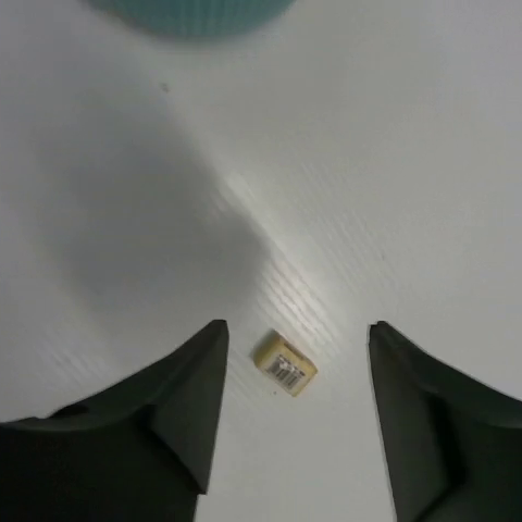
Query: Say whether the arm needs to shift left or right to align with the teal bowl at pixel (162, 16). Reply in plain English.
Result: For the teal bowl at pixel (162, 16), it's left.
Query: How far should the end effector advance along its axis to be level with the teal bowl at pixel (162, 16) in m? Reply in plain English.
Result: Approximately 0.120 meters.
